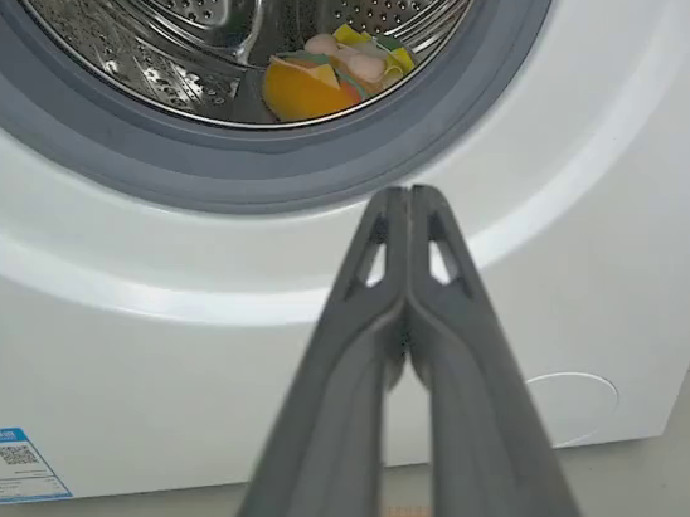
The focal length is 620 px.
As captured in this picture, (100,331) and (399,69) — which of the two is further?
(399,69)

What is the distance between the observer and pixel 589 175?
1.182 feet

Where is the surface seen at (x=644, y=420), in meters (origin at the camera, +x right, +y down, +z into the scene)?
(0.265, 0.146, 0.544)

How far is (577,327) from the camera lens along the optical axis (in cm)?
45.2

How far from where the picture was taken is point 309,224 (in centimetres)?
41.1

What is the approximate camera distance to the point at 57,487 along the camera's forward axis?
0.588 meters

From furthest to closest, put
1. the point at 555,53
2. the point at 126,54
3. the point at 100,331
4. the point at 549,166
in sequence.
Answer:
1. the point at 126,54
2. the point at 100,331
3. the point at 549,166
4. the point at 555,53

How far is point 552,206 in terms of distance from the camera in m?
0.378

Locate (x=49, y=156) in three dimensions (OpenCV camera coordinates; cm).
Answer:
(-17.1, -6.0, 37.5)

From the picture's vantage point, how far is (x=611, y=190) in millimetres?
362

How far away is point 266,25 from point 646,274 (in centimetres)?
50.9

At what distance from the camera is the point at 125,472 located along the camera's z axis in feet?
1.877

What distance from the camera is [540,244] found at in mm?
393

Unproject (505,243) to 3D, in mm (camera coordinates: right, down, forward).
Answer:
(104, -9, 398)

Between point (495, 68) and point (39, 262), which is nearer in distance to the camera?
point (495, 68)

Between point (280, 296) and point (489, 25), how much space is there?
234 mm

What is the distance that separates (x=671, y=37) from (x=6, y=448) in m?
0.571

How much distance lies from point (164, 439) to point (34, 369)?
0.119 m

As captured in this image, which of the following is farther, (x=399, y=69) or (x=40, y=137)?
(x=399, y=69)

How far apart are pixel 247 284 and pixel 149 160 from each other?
10.9cm

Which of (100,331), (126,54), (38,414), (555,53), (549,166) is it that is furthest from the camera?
(126,54)

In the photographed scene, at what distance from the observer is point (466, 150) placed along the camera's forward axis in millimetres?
371

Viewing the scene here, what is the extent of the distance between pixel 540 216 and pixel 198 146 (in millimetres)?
238
